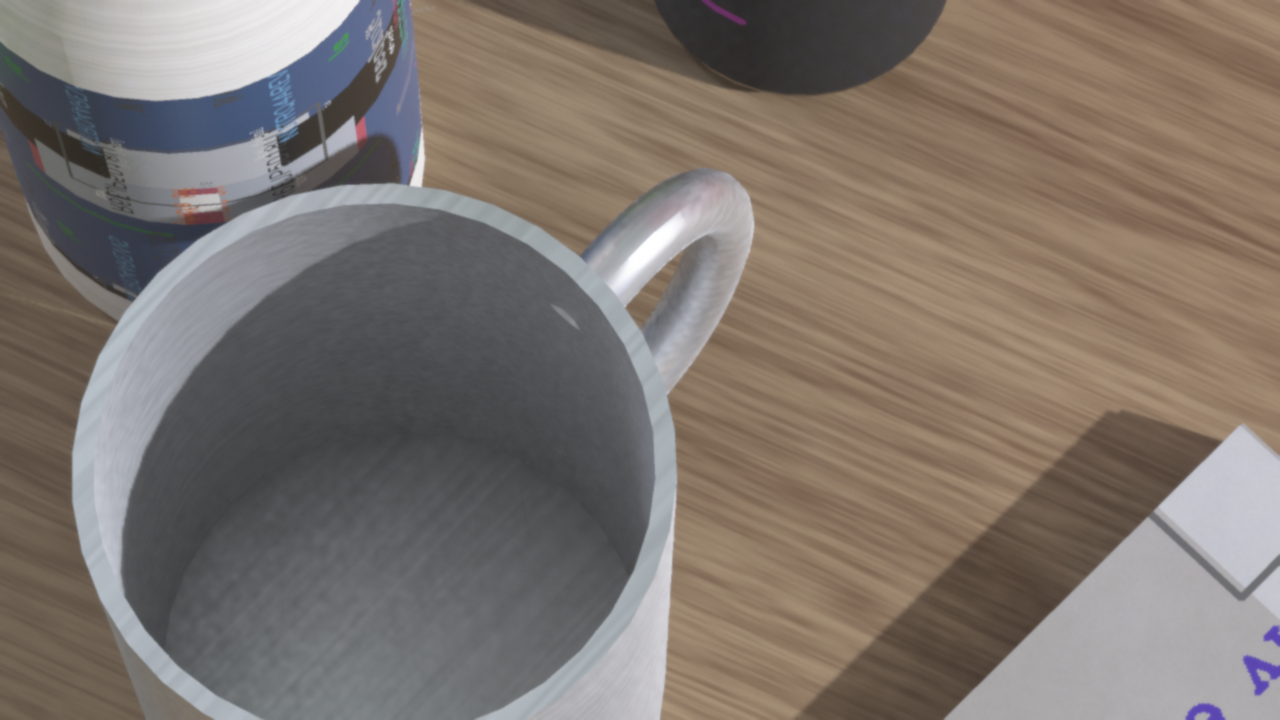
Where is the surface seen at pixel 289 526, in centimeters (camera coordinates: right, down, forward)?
(-5.7, 2.7, 73.1)

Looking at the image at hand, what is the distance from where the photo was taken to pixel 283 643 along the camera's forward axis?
28.53 inches

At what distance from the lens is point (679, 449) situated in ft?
2.43

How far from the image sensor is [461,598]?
72.7cm

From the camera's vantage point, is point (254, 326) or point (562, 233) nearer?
point (254, 326)

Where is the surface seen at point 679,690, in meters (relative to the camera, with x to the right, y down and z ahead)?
(0.006, 0.054, 0.727)

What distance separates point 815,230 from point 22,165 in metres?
0.14

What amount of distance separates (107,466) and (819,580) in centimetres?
14.4

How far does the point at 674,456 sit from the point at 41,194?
0.448 feet

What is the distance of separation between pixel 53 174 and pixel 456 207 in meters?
0.08

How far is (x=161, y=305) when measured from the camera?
63.2 centimetres

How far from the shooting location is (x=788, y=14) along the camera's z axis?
723mm

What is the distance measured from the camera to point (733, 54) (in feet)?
2.45

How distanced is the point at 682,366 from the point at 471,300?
0.06 metres

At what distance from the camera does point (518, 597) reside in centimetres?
72.7

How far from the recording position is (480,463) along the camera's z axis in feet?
2.41

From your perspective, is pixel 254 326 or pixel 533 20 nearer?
pixel 254 326

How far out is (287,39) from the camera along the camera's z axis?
63.6cm

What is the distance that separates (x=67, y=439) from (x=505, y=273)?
119mm

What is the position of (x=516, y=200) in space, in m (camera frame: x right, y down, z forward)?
(-0.021, -0.027, 0.754)
